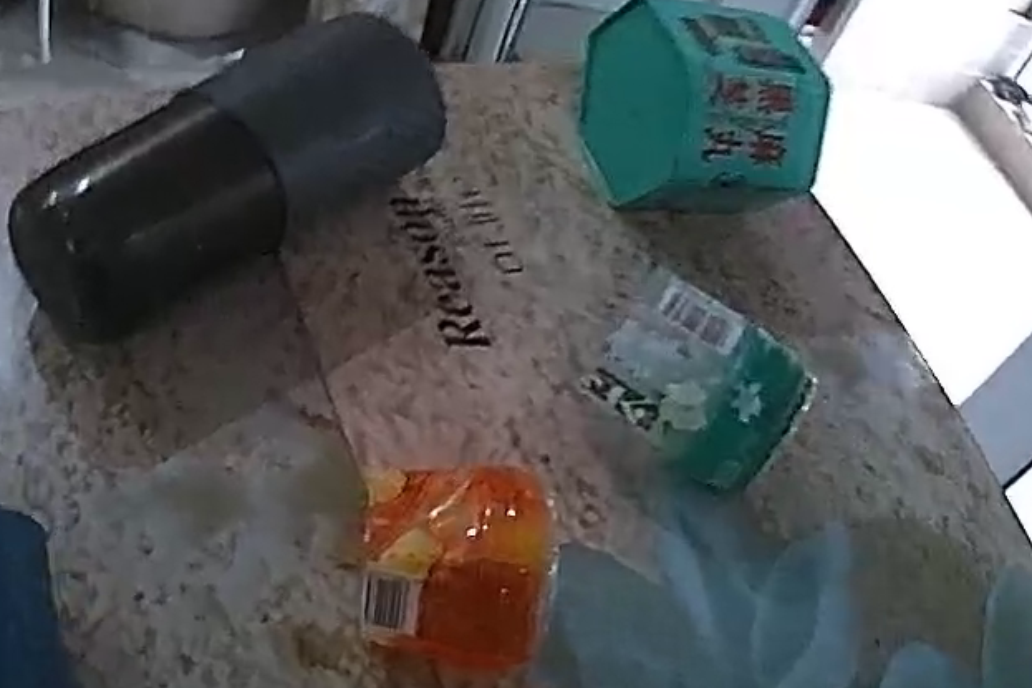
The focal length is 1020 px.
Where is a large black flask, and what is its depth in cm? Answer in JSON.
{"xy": [231, 171], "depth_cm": 36.0}
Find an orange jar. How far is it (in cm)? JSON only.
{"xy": [462, 569], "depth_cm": 29.8}
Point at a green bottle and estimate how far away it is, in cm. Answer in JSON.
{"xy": [711, 387], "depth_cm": 36.7}
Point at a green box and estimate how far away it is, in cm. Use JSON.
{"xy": [703, 105], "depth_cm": 42.2}
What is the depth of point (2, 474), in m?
0.347
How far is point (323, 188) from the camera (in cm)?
38.8
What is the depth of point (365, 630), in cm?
31.4
